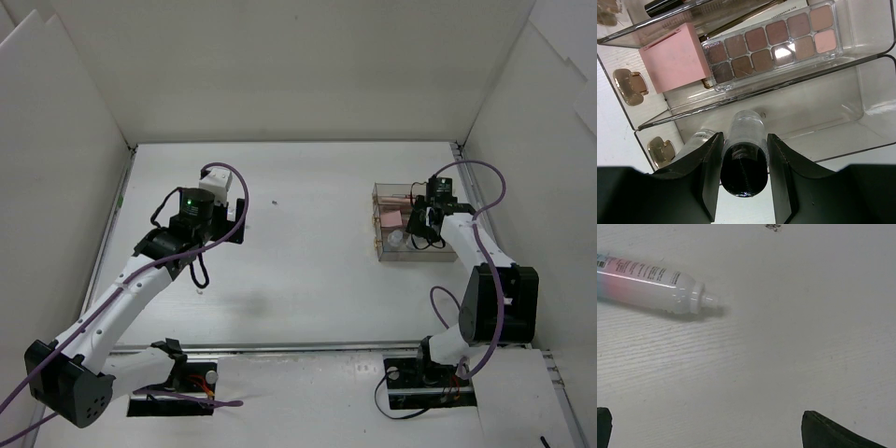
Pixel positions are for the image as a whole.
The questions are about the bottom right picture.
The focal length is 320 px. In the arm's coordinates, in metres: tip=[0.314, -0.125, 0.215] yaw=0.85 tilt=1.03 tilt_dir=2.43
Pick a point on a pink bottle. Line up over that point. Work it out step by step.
Pink bottle: pixel (642, 281)
Spot straight below the gripper: (713, 421)
Gap right in the picture ≈ -0.074 m
Gap up in the picture ≈ 0.140 m
Picture right, in the arm's axes = (cos(yaw), sin(yaw)) = (cos(0.85), sin(0.85)) = (0.660, 0.751)
Picture up, in the arm's axes = (-sin(yaw), cos(yaw)) = (-0.751, 0.660)
Move = gap right × picture right + gap up × picture up = -0.074 × (0.660, 0.751) + 0.140 × (-0.751, 0.660) = (-0.154, 0.037) m
Target = tip + move = (0.314, -0.125) + (-0.154, 0.037) = (0.160, -0.088) m
Distance to move = √((-0.154)² + 0.037²) = 0.158 m
Already lined up (within 0.02 m)? 0.158 ≥ 0.02, so no
